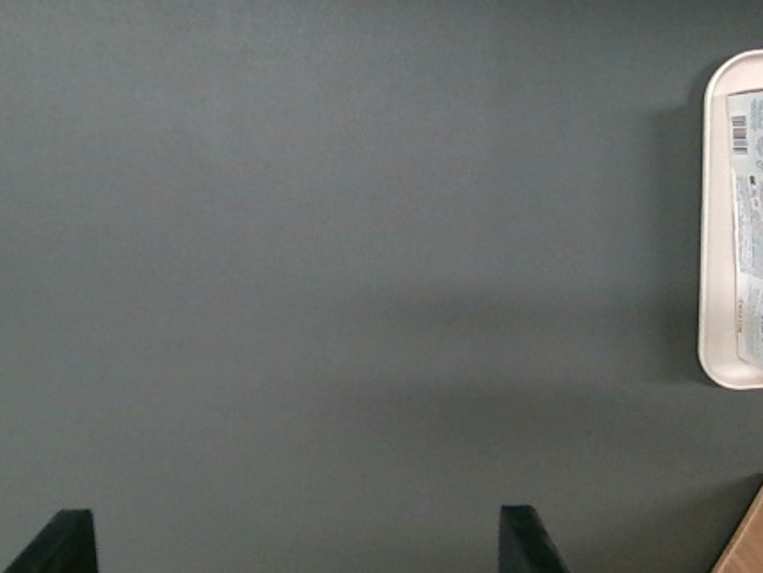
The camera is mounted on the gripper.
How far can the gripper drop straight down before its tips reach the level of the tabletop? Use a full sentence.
The tool tip's height over the tabletop is 40.7 cm.
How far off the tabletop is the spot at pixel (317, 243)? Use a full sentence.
The spot at pixel (317, 243) is 0.0 cm above the tabletop.
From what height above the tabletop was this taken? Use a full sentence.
The lens's height over the tabletop is 55.5 cm.
